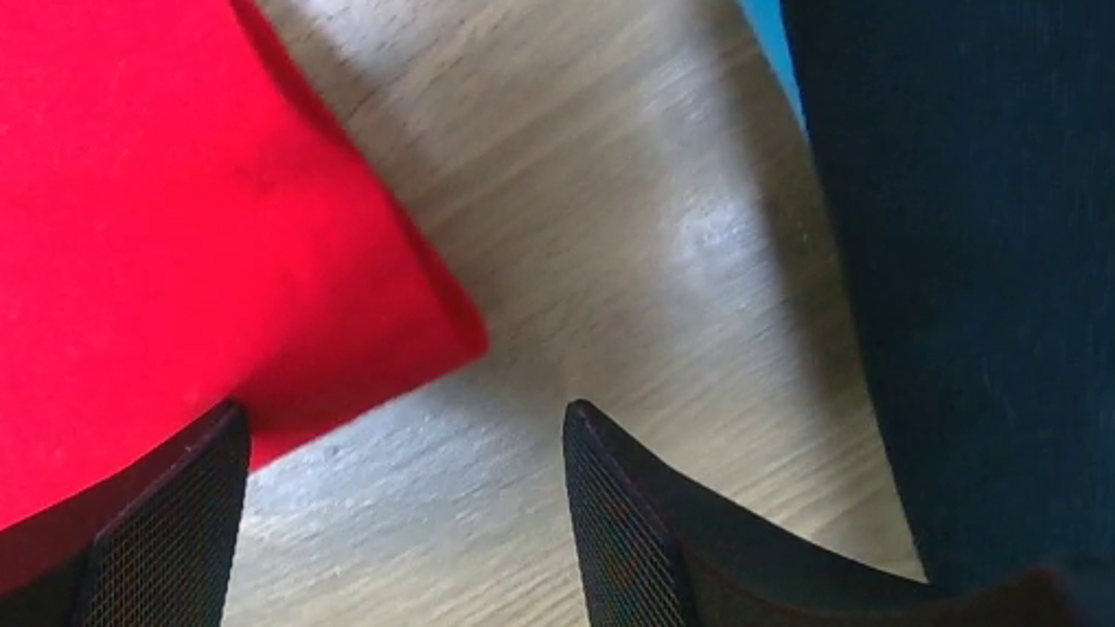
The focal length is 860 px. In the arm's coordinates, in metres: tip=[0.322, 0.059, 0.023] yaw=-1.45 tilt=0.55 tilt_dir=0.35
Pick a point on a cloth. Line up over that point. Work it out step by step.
Cloth: at (51, 211)
Where the gripper would land: (409, 400)
Error right in the picture ≈ -0.062 m
Error up in the picture ≈ 0.035 m
Picture right, in the arm's axes = (cos(yaw), sin(yaw)) = (cos(-1.45), sin(-1.45)) = (0.121, -0.993)
Picture up, in the arm's axes = (-sin(yaw), cos(yaw)) = (0.993, 0.121)
Move = error right · picture right + error up · picture up = -0.062 · (0.121, -0.993) + 0.035 · (0.993, 0.121) = (0.027, 0.066) m
Goal = tip + move = (0.322, 0.059) + (0.027, 0.066) = (0.349, 0.125) m
Length of the move = √(0.027² + 0.066²) = 0.071 m
Lined up before moving (within 0.02 m)? 0.071 ≥ 0.02, so no
